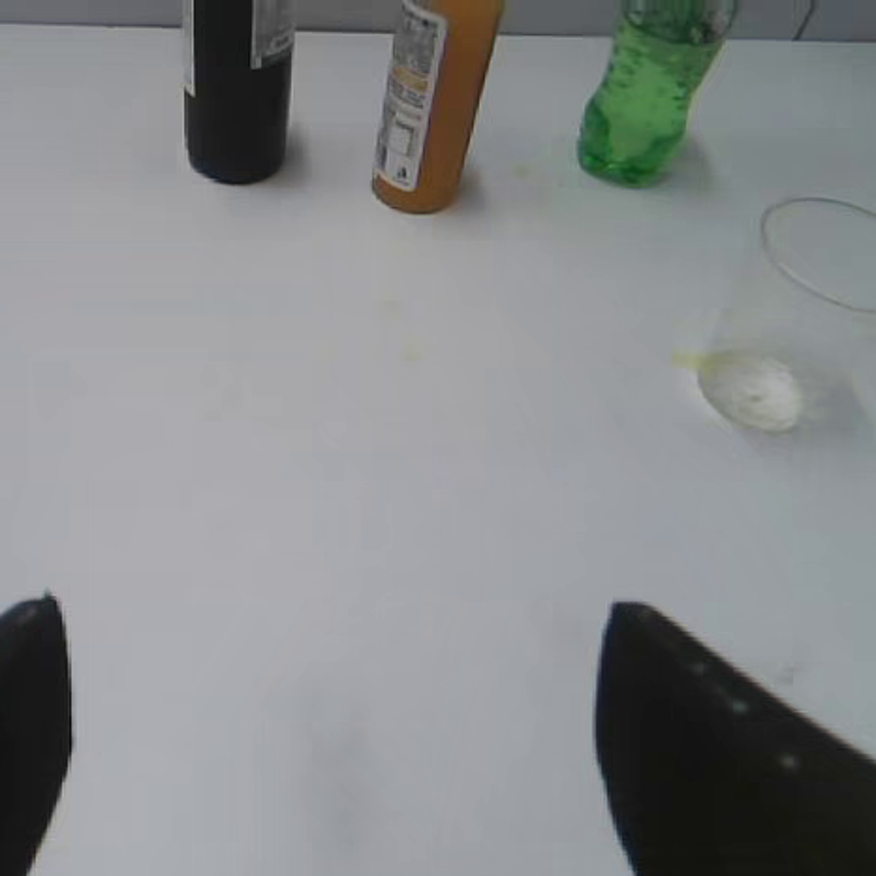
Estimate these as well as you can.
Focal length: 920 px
Q: How much should the end effector move right or left, up or down, and forward or back to get to the bottle located at column 444, row 42 in centimeters? Answer in a sentence.
A: Reaching the bottle located at column 444, row 42 means the fingers travel 5.9 cm to the right, 8.2 cm up and 38.8 cm forward.
